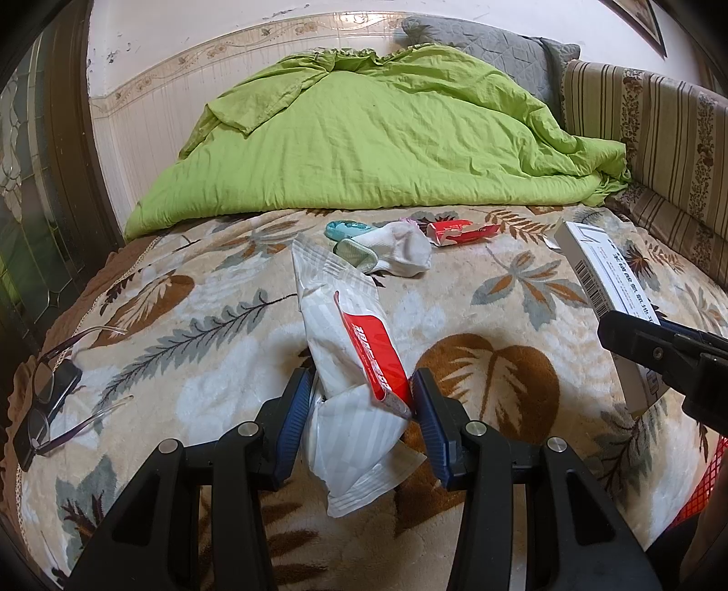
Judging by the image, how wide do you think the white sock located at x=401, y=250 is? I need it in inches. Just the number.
1.9
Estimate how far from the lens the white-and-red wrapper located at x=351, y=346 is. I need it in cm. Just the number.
10.4
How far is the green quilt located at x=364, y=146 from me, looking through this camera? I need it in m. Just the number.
0.484
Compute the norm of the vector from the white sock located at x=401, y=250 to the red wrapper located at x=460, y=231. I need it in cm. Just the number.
9.3
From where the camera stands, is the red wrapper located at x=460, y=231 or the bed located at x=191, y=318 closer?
bed
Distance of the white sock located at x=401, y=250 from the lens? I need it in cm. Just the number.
28.9
